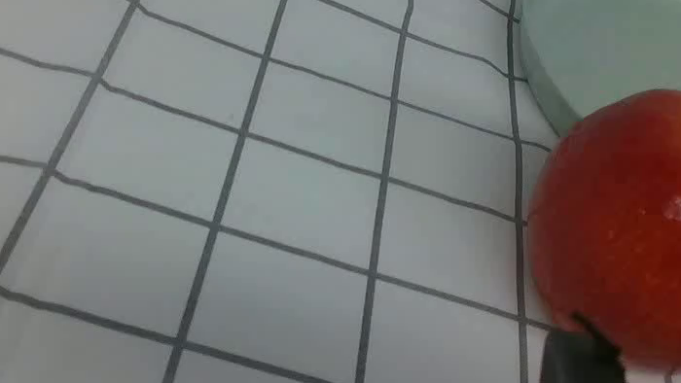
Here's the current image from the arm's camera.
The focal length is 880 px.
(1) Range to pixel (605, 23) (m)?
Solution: 0.382
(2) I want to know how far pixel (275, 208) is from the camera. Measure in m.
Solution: 0.261
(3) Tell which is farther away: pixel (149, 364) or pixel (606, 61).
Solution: pixel (606, 61)
